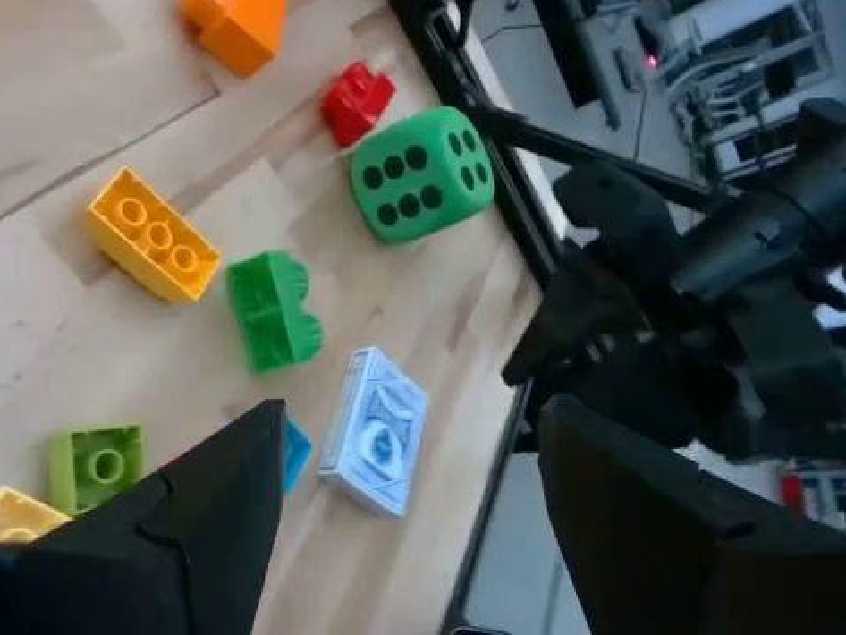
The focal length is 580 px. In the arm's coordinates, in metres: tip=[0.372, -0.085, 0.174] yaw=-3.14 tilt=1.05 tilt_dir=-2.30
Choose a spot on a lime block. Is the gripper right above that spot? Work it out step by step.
Lime block: at (99, 465)
Spot straight below the gripper: (21, 476)
Error right in the picture ≈ 0.023 m
Error up in the picture ≈ 0.005 m
Picture right, in the arm's axes = (cos(yaw), sin(yaw)) = (cos(-3.14), sin(-3.14)) = (-1.000, -0.002)
Picture up, in the arm's axes = (-sin(yaw), cos(yaw)) = (0.002, -1.000)
Move = error right × picture right + error up × picture up = 0.023 × (-1.000, -0.002) + 0.005 × (0.002, -1.000) = (-0.023, -0.005) m
Target = tip + move = (0.372, -0.085) + (-0.023, -0.005) = (0.349, -0.090) m
Distance to move = √((-0.023)² + (-0.005)²) = 0.024 m
Lined up (within 0.02 m)? 0.024 ≥ 0.02, so no
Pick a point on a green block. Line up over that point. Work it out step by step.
Green block: at (272, 312)
Spot straight below the gripper: (21, 476)
Error right in the picture ≈ 0.101 m
Error up in the picture ≈ 0.091 m
Picture right, in the arm's axes = (cos(yaw), sin(yaw)) = (cos(-3.14), sin(-3.14)) = (-1.000, -0.002)
Picture up, in the arm's axes = (-sin(yaw), cos(yaw)) = (0.002, -1.000)
Move = error right × picture right + error up × picture up = 0.101 × (-1.000, -0.002) + 0.091 × (0.002, -1.000) = (-0.101, -0.091) m
Target = tip + move = (0.372, -0.085) + (-0.101, -0.091) = (0.271, -0.176) m
Distance to move = √((-0.101)² + (-0.091)²) = 0.136 m
Lined up to begin with (within 0.02 m)? 0.136 ≥ 0.02, so no
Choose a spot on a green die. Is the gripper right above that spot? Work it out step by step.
Green die: at (419, 174)
Spot straight below the gripper: (21, 476)
Error right in the picture ≈ 0.196 m
Error up in the picture ≈ 0.211 m
Picture right, in the arm's axes = (cos(yaw), sin(yaw)) = (cos(-3.14), sin(-3.14)) = (-1.000, -0.002)
Picture up, in the arm's axes = (-sin(yaw), cos(yaw)) = (0.002, -1.000)
Move = error right × picture right + error up × picture up = 0.196 × (-1.000, -0.002) + 0.211 × (0.002, -1.000) = (-0.196, -0.211) m
Target = tip + move = (0.372, -0.085) + (-0.196, -0.211) = (0.176, -0.296) m
Distance to move = √((-0.196)² + (-0.211)²) = 0.288 m
Lined up (within 0.02 m)? 0.288 ≥ 0.02, so no
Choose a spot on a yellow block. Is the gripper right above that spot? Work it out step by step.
Yellow block: at (151, 237)
Spot straight below the gripper: (21, 476)
Error right in the picture ≈ 0.032 m
Error up in the picture ≈ 0.112 m
Picture right, in the arm's axes = (cos(yaw), sin(yaw)) = (cos(-3.14), sin(-3.14)) = (-1.000, -0.002)
Picture up, in the arm's axes = (-sin(yaw), cos(yaw)) = (0.002, -1.000)
Move = error right × picture right + error up × picture up = 0.032 × (-1.000, -0.002) + 0.112 × (0.002, -1.000) = (-0.032, -0.112) m
Target = tip + move = (0.372, -0.085) + (-0.032, -0.112) = (0.340, -0.197) m
Distance to move = √((-0.032)² + (-0.112)²) = 0.116 m
Lined up (within 0.02 m)? 0.116 ≥ 0.02, so no
